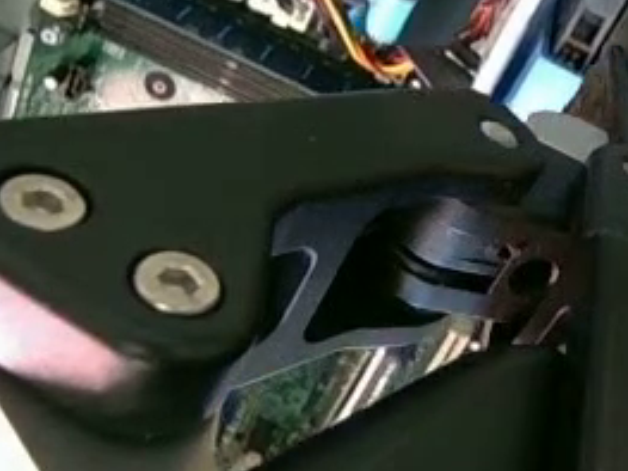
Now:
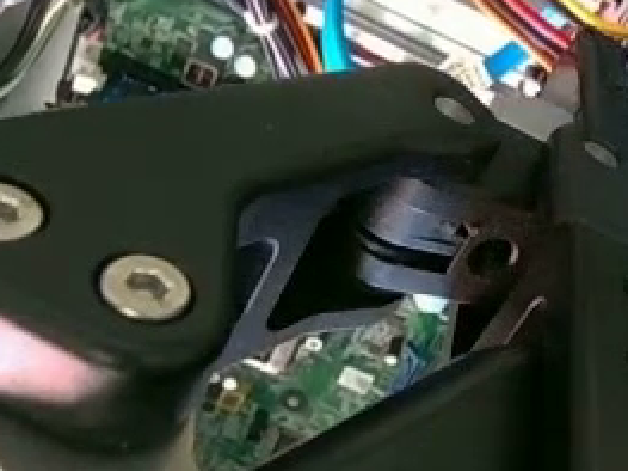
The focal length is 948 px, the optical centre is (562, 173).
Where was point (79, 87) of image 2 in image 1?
out of view
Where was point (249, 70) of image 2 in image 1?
out of view
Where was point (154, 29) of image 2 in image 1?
out of view
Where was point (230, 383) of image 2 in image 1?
hidden
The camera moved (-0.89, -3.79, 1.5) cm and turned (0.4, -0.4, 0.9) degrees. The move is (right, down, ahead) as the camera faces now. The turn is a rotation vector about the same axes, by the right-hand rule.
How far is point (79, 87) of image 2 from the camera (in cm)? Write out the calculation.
Same point in image 1: out of view, so can't triangulate
Depth by eye ≈ 31.4 cm
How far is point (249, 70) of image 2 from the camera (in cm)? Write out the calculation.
Same point in image 1: out of view, so can't triangulate
Depth by eye ≈ 32.5 cm
